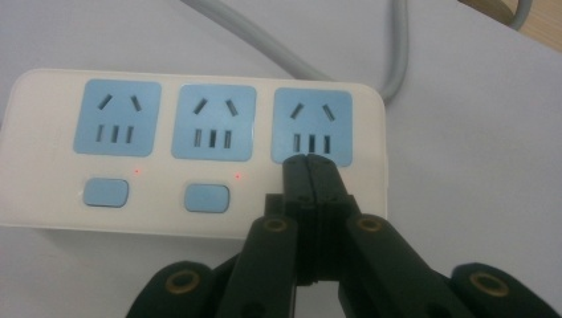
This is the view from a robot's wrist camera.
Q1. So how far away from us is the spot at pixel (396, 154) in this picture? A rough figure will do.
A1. 16cm.

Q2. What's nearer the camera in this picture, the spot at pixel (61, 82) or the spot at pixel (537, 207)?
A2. The spot at pixel (61, 82).

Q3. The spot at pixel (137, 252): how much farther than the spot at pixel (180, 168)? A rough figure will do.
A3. Close to 2cm.

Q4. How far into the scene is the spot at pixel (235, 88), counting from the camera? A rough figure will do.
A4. Maybe 13cm.

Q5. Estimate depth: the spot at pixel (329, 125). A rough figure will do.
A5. It's about 13cm away.

